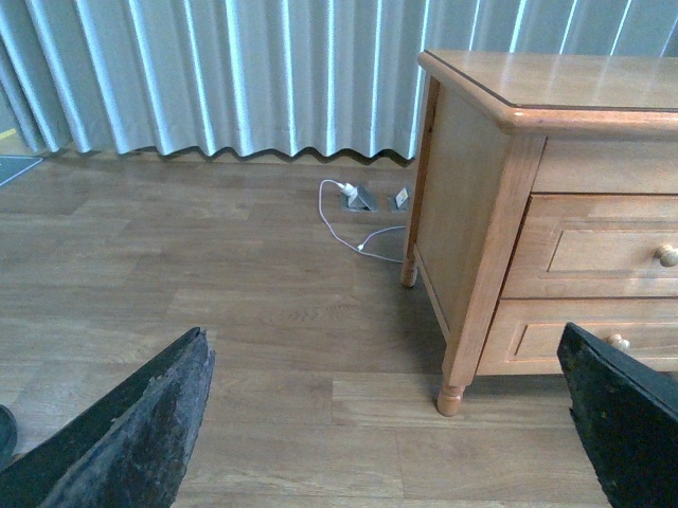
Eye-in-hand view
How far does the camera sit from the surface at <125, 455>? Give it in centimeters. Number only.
6.7
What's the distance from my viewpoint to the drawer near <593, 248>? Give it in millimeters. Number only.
510
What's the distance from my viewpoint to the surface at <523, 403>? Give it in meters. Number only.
0.731
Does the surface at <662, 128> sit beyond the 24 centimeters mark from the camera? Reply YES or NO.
YES
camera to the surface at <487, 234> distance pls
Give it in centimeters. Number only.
49.1
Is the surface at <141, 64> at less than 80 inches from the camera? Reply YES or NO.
YES
